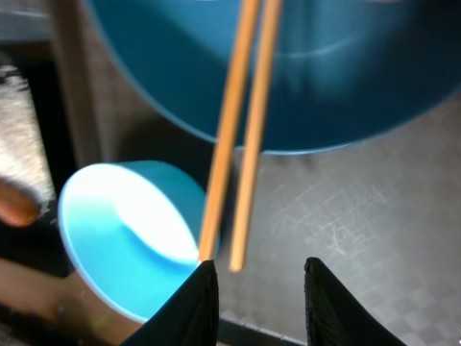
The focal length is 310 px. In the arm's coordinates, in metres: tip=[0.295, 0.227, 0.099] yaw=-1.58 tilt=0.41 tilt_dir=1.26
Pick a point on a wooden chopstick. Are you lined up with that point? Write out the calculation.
Wooden chopstick: at (258, 104)
Spot straight below the gripper: (323, 179)
Gap right in the picture ≈ -0.021 m
Gap up in the picture ≈ 0.048 m
Picture right, in the arm's axes = (cos(yaw), sin(yaw)) = (cos(-1.58), sin(-1.58)) = (-0.009, -1.000)
Picture up, in the arm's axes = (-sin(yaw), cos(yaw)) = (1.000, -0.009)
Move = gap right * picture right + gap up * picture up = -0.021 * (-0.009, -1.000) + 0.048 * (1.000, -0.009) = (0.048, 0.021) m
Goal = tip + move = (0.295, 0.227) + (0.048, 0.021) = (0.343, 0.248) m
Length of the move = sqrt(0.048^2 + 0.021^2) = 0.052 m
Lined up (within 0.02 m)? 0.052 >= 0.02, so no
